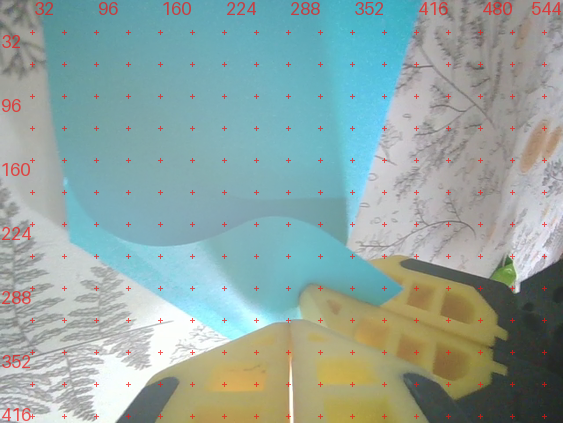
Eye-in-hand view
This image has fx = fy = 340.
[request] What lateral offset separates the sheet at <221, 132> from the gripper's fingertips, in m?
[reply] Left by 0.018 m
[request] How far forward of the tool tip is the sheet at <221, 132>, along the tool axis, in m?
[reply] 0.017 m
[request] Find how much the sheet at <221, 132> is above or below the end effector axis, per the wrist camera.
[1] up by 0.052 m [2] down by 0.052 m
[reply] 1
